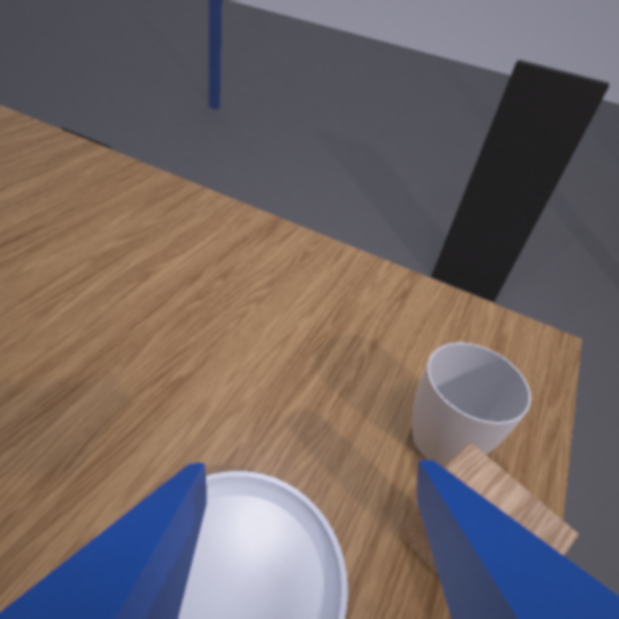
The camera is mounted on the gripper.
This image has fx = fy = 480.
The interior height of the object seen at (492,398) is 0.068 m.
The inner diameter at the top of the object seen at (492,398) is 0.069 m.
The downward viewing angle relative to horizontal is 41 degrees.
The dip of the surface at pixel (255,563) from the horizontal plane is 0 degrees.
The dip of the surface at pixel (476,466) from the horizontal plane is 0 degrees.
